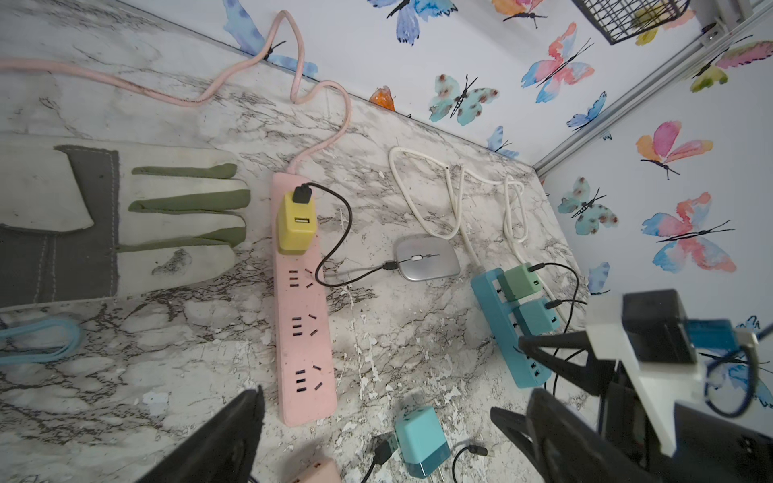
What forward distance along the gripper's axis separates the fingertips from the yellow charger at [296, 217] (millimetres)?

155 mm.

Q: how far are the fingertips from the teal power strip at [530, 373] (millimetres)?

349 mm.

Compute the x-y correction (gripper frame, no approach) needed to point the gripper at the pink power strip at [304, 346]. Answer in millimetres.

74 mm left, 91 mm down.

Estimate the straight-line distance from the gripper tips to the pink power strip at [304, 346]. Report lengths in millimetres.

161 mm.

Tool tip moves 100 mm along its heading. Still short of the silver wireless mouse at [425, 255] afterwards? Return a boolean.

True

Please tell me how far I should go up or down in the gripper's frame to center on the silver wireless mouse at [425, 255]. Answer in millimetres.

88 mm down.

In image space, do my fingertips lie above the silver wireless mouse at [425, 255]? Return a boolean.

False.

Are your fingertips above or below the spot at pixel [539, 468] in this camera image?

Above.

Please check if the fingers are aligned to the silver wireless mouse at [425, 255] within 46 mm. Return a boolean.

False

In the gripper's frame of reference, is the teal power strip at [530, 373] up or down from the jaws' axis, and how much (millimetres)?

221 mm down.

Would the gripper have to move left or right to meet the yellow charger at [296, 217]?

Left.

